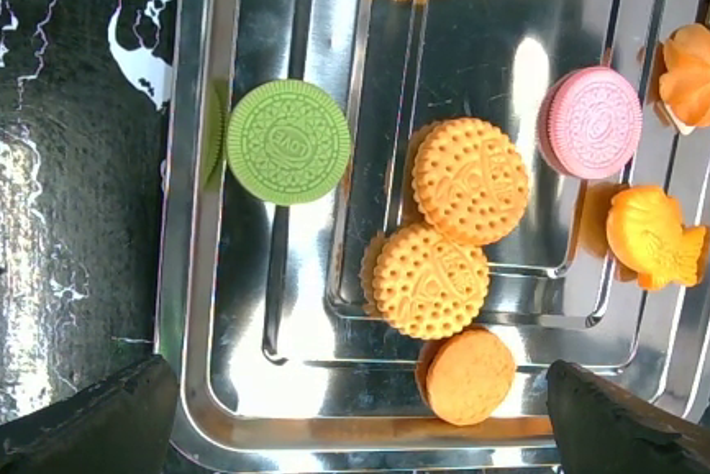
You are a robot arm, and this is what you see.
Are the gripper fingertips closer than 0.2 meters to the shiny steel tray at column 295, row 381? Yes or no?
Yes
